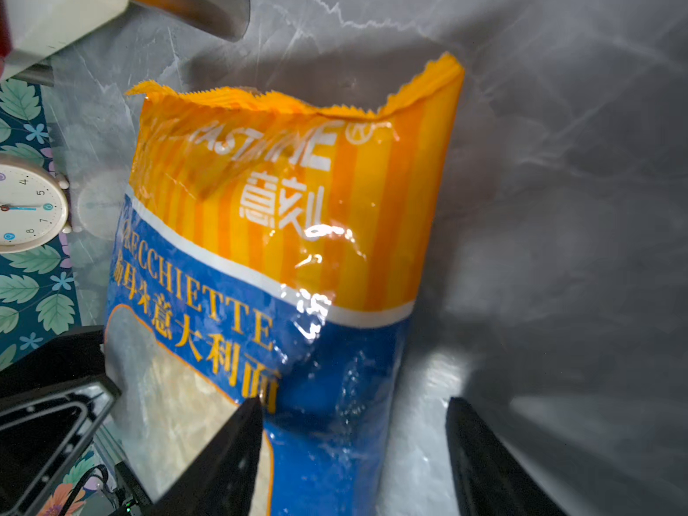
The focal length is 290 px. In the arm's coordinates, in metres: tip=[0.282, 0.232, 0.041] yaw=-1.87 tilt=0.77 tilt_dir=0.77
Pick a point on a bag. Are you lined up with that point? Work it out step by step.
Bag: pixel (281, 201)
Spot straight below the gripper: (348, 412)
Offset right in the picture ≈ -0.011 m
Offset up in the picture ≈ 0.064 m
Picture right, in the arm's axes = (cos(yaw), sin(yaw)) = (cos(-1.87), sin(-1.87)) = (-0.295, -0.956)
Picture up, in the arm's axes = (-sin(yaw), cos(yaw)) = (0.956, -0.295)
Move = offset right · picture right + offset up · picture up = -0.011 · (-0.295, -0.956) + 0.064 · (0.956, -0.295) = (0.064, -0.008) m
Target = tip + move = (0.282, 0.232) + (0.064, -0.008) = (0.346, 0.224) m
Distance to move = √(0.064² + (-0.008)²) = 0.064 m
Lined up (within 0.02 m)? 0.064 ≥ 0.02, so no
